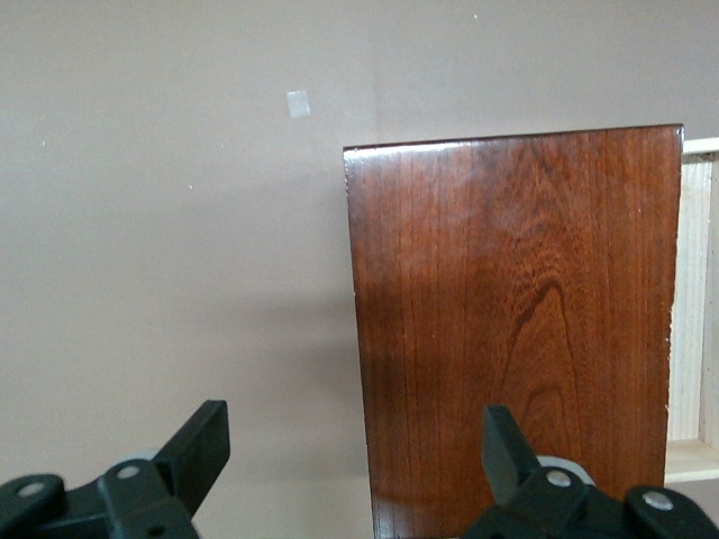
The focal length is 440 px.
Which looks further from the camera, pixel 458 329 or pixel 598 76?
pixel 598 76

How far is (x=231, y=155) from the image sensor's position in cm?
52.5

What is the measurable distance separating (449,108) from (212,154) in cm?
29.0

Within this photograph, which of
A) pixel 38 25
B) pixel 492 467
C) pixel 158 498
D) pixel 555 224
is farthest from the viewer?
pixel 38 25

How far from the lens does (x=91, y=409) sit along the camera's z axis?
1.913 ft

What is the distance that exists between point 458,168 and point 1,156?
552mm

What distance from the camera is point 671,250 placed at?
0.34 meters

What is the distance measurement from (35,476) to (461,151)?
0.30 m

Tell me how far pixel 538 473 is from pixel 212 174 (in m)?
0.51

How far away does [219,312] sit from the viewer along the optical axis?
0.56 meters

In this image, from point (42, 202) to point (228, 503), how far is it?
1.535ft

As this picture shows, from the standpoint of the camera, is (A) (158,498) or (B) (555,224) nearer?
(A) (158,498)

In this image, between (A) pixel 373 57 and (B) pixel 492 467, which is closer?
(B) pixel 492 467

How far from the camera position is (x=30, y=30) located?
50.0 cm

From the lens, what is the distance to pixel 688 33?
50.3 centimetres

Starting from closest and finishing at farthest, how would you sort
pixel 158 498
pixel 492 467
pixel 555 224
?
1. pixel 158 498
2. pixel 492 467
3. pixel 555 224

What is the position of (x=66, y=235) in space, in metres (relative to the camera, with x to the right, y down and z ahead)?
(-0.372, -0.049, 0.542)

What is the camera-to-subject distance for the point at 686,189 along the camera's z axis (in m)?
0.42

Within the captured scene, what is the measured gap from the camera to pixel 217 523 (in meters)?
0.61

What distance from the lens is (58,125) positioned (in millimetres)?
518

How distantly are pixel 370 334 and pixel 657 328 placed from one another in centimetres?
23.3

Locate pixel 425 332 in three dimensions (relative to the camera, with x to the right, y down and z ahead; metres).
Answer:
(0.050, 0.047, 0.348)

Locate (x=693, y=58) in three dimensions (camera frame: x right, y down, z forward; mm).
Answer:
(388, -253, 508)
